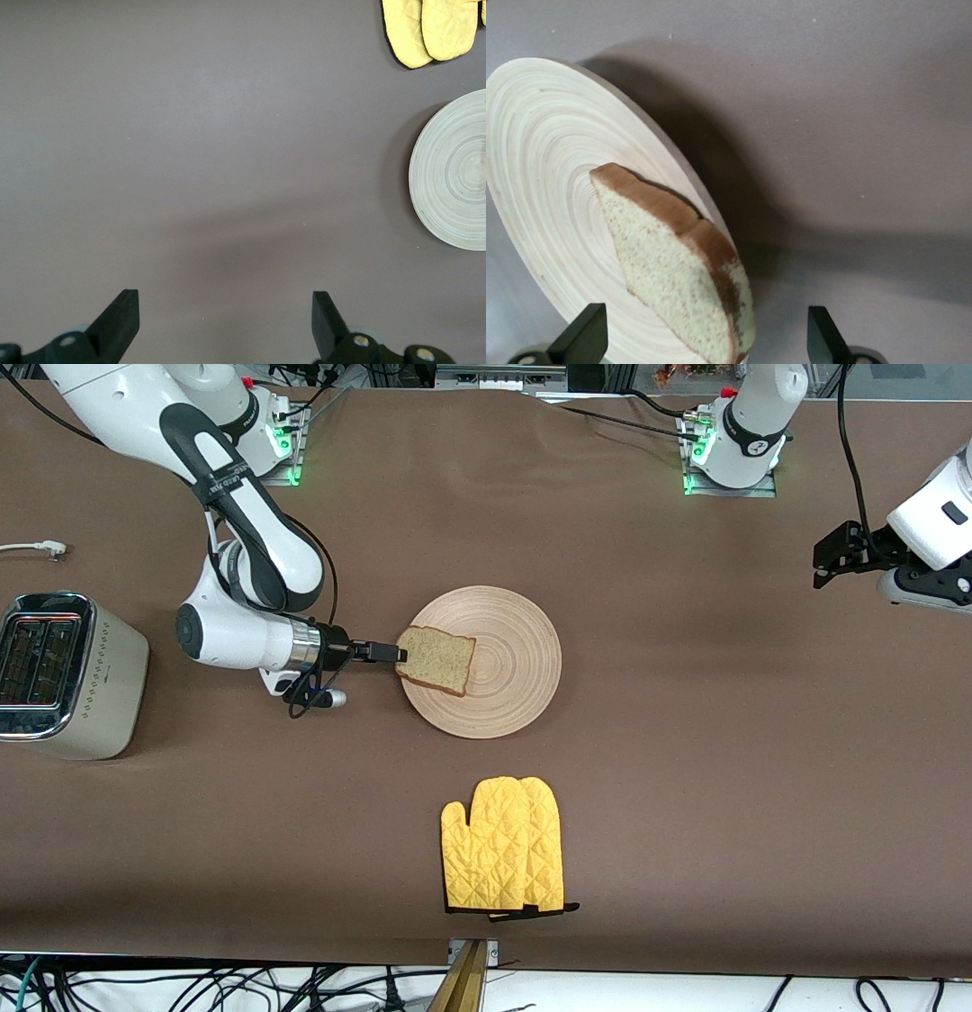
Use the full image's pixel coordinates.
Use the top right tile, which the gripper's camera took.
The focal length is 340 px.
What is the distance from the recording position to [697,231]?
0.570 ft

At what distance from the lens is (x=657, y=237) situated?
0.200 m

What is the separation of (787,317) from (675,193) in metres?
0.119

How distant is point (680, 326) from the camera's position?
22.7 centimetres

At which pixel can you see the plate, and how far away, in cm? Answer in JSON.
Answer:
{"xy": [547, 170], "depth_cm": 30.8}

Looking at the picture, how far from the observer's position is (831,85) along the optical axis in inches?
6.24

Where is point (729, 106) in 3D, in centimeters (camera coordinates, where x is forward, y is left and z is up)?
(19.4, -0.1, 4.3)

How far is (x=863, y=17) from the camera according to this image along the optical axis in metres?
0.140

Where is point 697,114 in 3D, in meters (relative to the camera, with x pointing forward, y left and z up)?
(0.210, 0.019, 0.041)

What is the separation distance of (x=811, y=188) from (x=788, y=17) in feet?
0.283

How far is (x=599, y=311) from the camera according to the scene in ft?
0.460

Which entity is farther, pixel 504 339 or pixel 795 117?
pixel 504 339

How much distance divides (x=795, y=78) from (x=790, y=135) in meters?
0.030

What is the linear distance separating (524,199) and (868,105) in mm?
330

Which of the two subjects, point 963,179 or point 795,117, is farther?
point 795,117

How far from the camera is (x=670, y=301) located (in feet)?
0.737

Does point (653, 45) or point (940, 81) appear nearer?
point (940, 81)

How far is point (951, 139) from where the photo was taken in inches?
5.49
